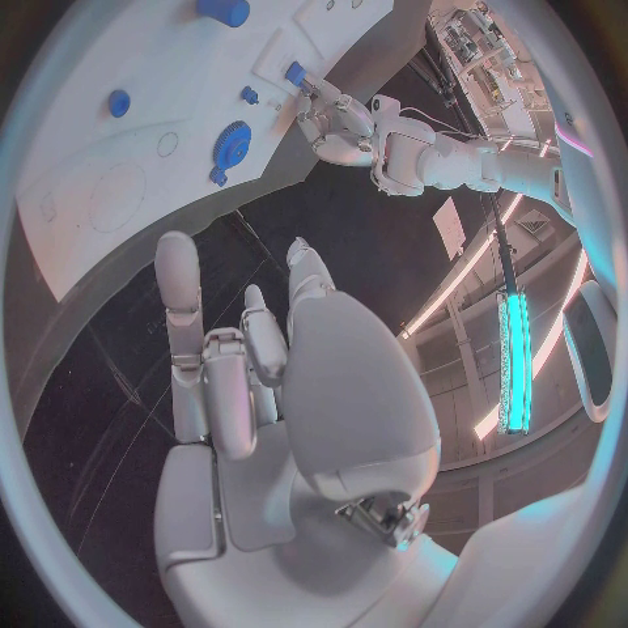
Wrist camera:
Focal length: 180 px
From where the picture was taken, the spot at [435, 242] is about 37.9 inches away.
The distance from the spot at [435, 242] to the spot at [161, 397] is 63.6 inches.
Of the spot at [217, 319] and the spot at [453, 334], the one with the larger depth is the spot at [453, 334].
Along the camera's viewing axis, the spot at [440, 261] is 39.5 inches out.
